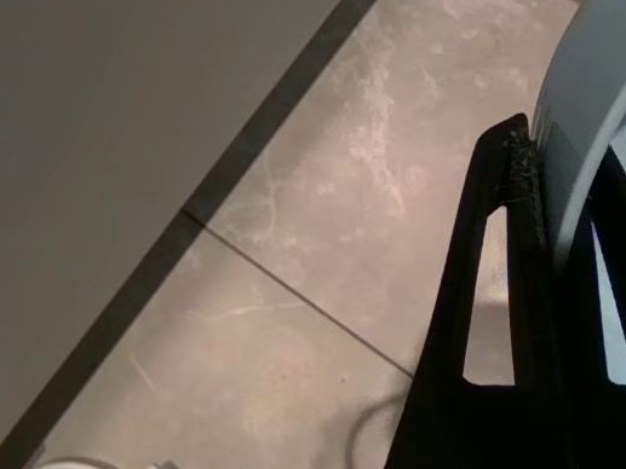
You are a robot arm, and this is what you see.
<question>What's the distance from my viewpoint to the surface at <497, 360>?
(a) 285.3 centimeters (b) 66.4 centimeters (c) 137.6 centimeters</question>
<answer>(b) 66.4 centimeters</answer>
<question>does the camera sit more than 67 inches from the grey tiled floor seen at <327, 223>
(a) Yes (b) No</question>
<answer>(b) No</answer>
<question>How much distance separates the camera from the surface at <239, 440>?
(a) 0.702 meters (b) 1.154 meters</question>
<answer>(a) 0.702 meters</answer>
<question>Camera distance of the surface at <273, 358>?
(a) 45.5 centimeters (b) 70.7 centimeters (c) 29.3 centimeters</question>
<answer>(b) 70.7 centimeters</answer>
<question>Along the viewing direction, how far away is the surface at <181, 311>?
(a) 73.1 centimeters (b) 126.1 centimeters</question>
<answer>(a) 73.1 centimeters</answer>
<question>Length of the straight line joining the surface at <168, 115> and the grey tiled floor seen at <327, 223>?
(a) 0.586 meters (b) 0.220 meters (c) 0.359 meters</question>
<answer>(b) 0.220 meters</answer>
